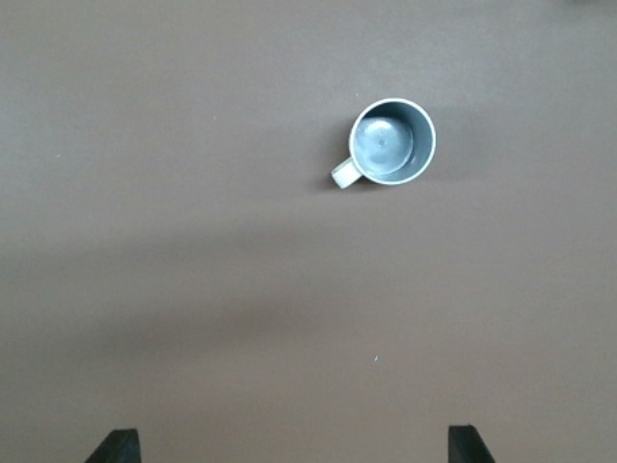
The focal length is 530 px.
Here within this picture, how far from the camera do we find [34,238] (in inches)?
24.68

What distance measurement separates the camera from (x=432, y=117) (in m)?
0.590

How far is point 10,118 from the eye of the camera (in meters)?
0.604

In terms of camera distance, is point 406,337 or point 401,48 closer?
point 401,48

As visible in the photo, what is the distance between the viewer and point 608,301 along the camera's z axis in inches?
24.34

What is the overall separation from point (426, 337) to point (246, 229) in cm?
25.4

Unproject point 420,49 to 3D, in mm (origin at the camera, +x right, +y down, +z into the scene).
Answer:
(124, -201, 578)

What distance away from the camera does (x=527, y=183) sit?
1.964 ft

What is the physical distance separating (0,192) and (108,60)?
0.657ft

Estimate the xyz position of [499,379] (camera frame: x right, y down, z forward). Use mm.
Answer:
(239, 185, 638)

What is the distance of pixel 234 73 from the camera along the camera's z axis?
1.932 ft

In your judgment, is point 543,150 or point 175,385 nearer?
point 543,150

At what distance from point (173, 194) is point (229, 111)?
115mm

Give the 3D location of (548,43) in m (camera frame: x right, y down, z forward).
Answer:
(0.267, -0.208, 0.572)

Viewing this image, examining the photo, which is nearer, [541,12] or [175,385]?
[541,12]

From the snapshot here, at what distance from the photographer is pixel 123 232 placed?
24.50 inches

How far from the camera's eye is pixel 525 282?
618 millimetres

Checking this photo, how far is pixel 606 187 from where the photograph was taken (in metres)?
0.596

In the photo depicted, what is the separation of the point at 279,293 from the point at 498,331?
27.2cm

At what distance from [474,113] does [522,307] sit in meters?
0.241

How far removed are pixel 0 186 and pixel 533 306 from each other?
64.5 cm
